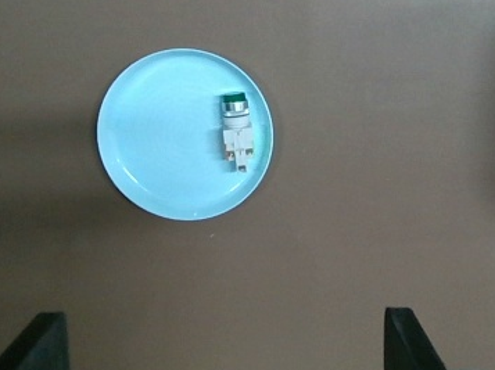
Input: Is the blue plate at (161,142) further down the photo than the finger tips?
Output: no
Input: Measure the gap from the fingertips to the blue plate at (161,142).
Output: 43 cm
